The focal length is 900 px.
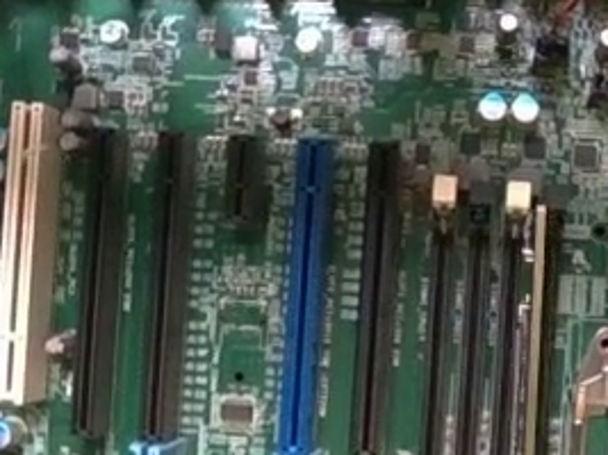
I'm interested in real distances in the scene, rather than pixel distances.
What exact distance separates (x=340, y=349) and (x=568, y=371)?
67mm

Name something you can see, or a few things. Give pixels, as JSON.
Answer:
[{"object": "ram", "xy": [533, 408]}]

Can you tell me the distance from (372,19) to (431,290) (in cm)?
8.3

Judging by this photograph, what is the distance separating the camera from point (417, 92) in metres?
0.267

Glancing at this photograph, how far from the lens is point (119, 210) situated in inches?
10.89

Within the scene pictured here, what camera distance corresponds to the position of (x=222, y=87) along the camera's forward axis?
0.278 meters

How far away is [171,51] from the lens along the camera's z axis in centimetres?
28.2

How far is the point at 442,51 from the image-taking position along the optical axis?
26.6 centimetres

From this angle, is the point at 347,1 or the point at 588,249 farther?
the point at 347,1

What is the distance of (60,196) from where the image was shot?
0.925 ft

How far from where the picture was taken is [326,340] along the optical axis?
26.5cm

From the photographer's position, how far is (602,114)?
25.5cm

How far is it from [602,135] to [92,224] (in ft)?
0.495

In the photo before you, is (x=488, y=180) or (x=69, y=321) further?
(x=69, y=321)

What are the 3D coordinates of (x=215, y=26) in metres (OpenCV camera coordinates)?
(-0.025, -0.060, 0.280)

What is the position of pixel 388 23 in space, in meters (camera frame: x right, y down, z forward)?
(0.026, -0.060, 0.271)

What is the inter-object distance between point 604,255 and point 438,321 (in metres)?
0.052
